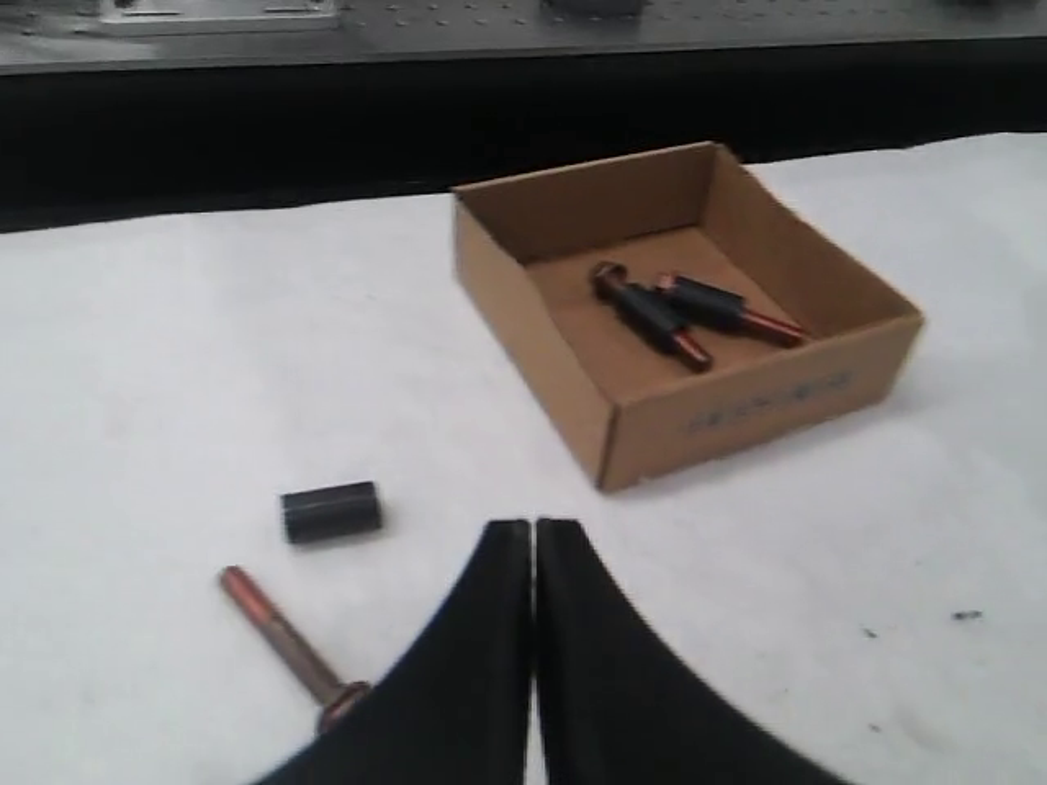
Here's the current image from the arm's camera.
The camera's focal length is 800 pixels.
Prompt: Any idea how wide the box is?
Response: 157 millimetres

Prompt: Estimate how far from the lens the copper bolt seen at (336, 695) is.
Response: 236 millimetres

Prompt: depth of the box
Response: 443 millimetres

